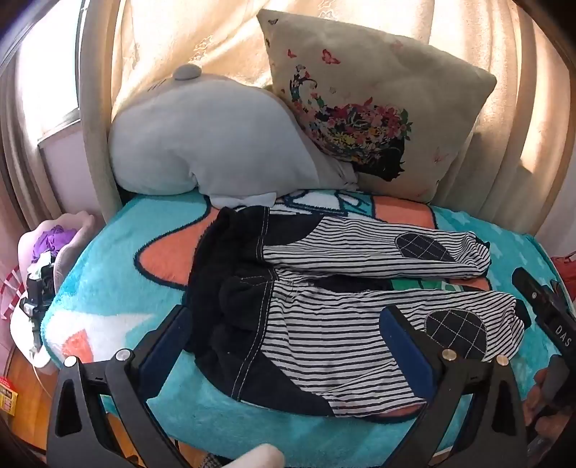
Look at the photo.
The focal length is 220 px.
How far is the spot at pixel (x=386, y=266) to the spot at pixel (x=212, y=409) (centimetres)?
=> 22.7 centimetres
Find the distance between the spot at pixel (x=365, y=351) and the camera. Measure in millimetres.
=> 173 millimetres
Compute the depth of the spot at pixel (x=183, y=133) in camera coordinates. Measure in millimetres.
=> 264 millimetres
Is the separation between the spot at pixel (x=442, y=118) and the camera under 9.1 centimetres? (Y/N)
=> N
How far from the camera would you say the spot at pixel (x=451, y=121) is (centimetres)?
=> 22.5 centimetres
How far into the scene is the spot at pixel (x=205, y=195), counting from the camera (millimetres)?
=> 359 millimetres
